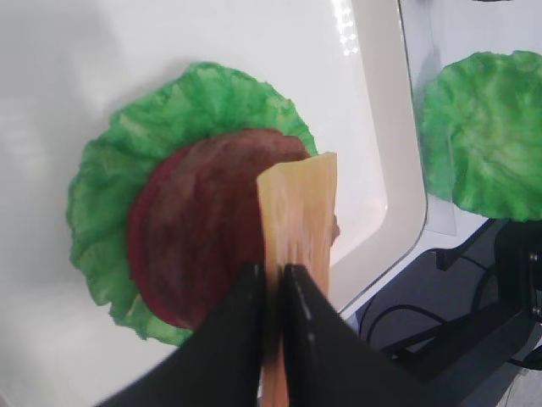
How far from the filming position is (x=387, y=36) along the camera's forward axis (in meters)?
0.236

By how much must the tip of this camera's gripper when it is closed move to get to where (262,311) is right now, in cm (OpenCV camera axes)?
(-0.4, 0.4, -1.8)

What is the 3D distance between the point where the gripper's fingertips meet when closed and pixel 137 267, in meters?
0.057

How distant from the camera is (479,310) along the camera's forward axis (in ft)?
1.556

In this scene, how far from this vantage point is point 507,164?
278 mm

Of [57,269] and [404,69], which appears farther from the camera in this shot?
[404,69]

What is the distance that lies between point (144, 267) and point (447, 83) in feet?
0.750

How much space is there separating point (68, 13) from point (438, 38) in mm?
247

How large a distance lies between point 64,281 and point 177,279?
0.053 meters

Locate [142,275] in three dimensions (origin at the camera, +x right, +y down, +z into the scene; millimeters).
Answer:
(-46, 32, 149)

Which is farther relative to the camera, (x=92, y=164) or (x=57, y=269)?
(x=57, y=269)

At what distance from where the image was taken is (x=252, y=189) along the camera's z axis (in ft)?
0.523

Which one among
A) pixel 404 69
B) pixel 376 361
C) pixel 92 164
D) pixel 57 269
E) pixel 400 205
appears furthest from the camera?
pixel 400 205

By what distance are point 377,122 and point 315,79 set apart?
57 mm

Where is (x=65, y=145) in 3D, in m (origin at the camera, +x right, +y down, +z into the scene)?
(-0.079, -0.015, 0.159)

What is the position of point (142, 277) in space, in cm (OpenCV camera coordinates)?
(-4.6, 3.3, 14.9)

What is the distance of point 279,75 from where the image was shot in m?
0.215

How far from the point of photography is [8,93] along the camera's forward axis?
0.146 metres

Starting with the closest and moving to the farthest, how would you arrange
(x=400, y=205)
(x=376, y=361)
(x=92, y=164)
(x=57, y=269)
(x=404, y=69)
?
(x=376, y=361), (x=92, y=164), (x=57, y=269), (x=404, y=69), (x=400, y=205)

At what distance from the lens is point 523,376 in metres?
2.434

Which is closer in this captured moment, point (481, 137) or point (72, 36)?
point (72, 36)

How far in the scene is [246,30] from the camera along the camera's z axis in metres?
0.198

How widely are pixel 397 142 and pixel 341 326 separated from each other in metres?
0.197

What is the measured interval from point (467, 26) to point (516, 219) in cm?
14.9

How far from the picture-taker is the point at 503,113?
26.5 centimetres

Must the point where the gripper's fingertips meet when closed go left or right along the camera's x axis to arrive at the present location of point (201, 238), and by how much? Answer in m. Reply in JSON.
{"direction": "left", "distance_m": 0.026}

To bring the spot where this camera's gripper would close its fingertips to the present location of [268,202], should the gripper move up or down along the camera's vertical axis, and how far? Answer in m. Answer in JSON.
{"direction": "up", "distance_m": 0.023}
